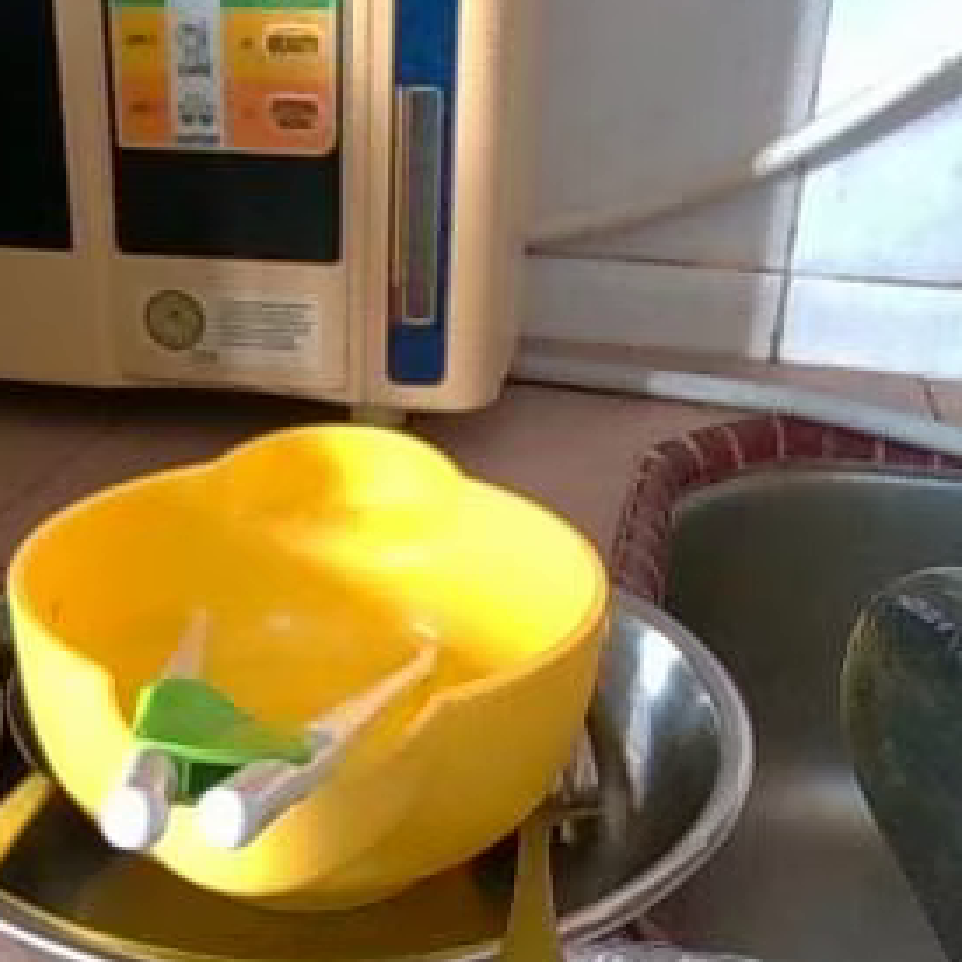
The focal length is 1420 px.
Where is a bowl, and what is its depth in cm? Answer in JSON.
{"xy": [334, 550], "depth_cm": 31.4}
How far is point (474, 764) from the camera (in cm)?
22.5
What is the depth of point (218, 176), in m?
0.420
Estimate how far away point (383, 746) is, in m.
0.208
